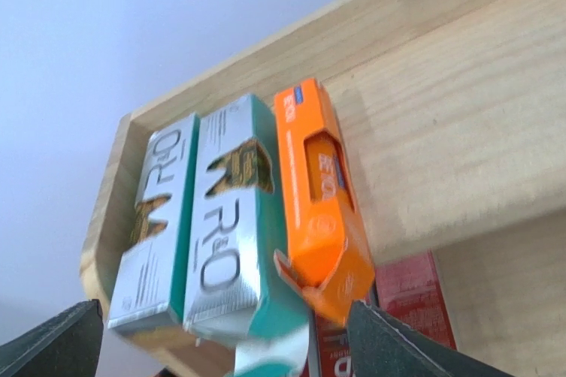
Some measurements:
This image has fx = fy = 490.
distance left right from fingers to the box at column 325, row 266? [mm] 51 millimeters right
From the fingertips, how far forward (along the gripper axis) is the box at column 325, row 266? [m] Roughly 0.068 meters
